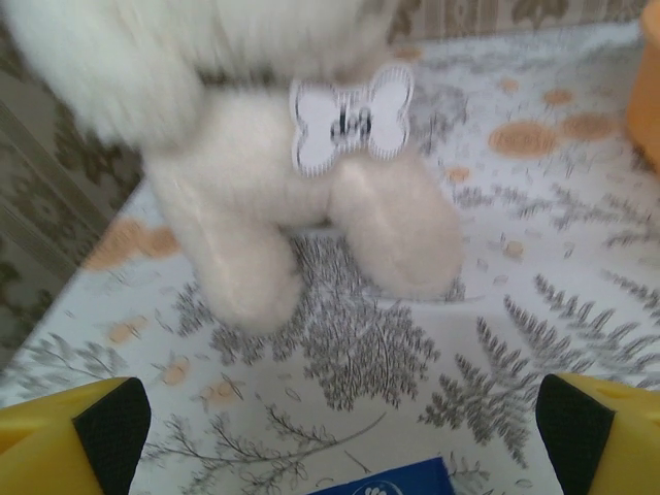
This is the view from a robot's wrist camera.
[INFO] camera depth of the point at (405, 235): 181 millimetres
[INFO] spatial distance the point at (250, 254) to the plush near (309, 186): 46 millimetres
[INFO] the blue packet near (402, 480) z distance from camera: 126 millimetres
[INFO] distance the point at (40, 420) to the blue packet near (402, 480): 102 millimetres
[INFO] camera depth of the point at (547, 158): 244 millimetres
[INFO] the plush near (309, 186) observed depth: 164 millimetres
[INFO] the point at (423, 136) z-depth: 281 millimetres
